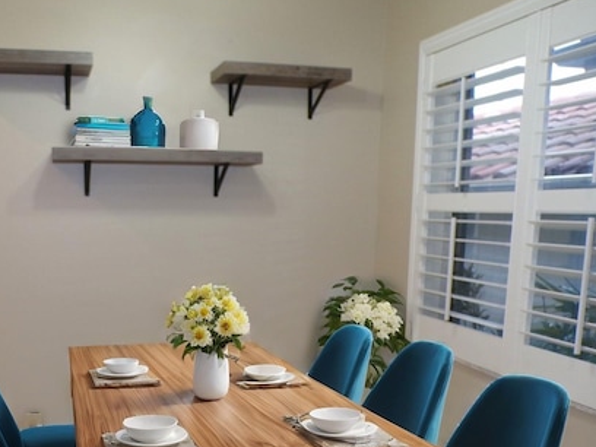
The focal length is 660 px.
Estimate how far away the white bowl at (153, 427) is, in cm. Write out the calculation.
Edge pixels: (122, 424), (178, 424)
Real size ≈ 14.5 cm
Size in the image = 178 - 122 = 56 px
Distance = focal length · real size / size in the image = 660 · 14.5 / 56 = 170.9 cm
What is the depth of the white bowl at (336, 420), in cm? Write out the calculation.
Edge pixels: (309, 419), (364, 419)
Real size ≈ 14.9 cm
Size in the image = 364 - 309 = 55 px
Distance = focal length · real size / size in the image = 660 · 14.9 / 55 = 178.8 cm
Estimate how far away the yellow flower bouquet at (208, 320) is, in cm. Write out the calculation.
Edge pixels: (166, 321), (250, 321)
Real size ≈ 26.2 cm
Size in the image = 250 - 166 = 84 px
Distance = focal length · real size / size in the image = 660 · 26.2 / 84 = 205.9 cm
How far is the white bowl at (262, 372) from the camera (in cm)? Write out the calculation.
Edge pixels: (243, 372), (287, 372)
Real size ≈ 16.3 cm
Size in the image = 287 - 243 = 44 px
Distance = focal length · real size / size in the image = 660 · 16.3 / 44 = 244.5 cm
